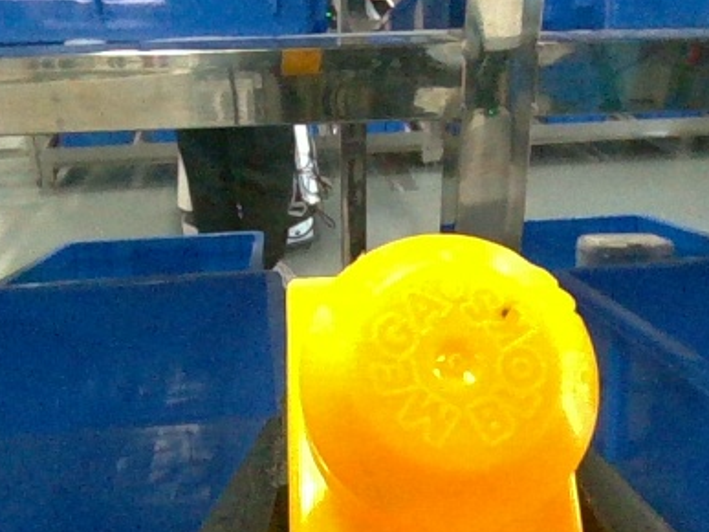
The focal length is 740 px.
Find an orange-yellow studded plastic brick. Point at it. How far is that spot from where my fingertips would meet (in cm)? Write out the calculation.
Where the fingertips would meet: at (408, 447), depth ≈ 10.0 cm
Orange-yellow studded plastic brick: at (444, 365), depth ≈ 6.4 cm
Ahead = object depth − fingertip depth = 6.4 − 10.0 = -3.6 cm
Right of the fingertips ≈ 0.0 cm
Down from the fingertips ≈ -1.5 cm
Distance = √(ahead² + right² + down²) = √((-3.6)² + 0.0² + (-1.5)²) = 3.9 cm
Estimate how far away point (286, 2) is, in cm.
45.5
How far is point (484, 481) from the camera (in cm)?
6.5
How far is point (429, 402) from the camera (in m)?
0.064
